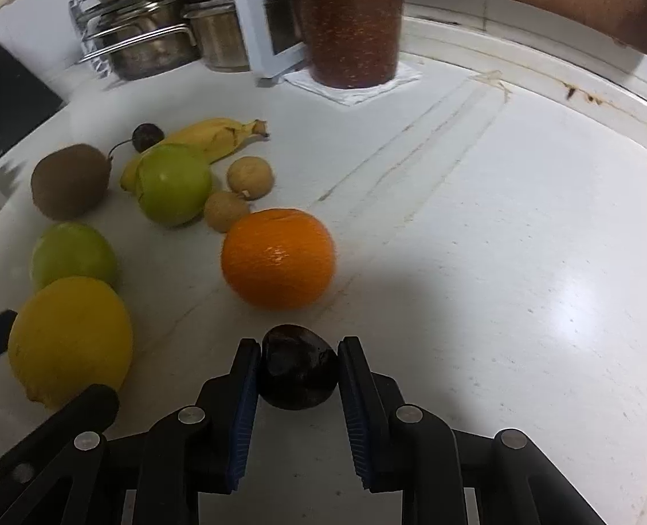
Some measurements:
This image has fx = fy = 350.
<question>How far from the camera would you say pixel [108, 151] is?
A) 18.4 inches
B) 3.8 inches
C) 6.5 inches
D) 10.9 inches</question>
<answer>D)</answer>
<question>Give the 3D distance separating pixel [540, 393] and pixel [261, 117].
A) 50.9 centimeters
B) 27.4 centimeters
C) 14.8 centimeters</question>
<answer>B)</answer>
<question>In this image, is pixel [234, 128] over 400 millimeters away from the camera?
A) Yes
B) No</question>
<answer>B)</answer>
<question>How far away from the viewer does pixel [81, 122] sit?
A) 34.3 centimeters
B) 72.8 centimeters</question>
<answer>A)</answer>
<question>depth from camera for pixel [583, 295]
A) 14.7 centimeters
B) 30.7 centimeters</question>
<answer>A)</answer>
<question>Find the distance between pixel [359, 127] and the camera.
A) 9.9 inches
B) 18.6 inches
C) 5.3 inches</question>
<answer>A)</answer>
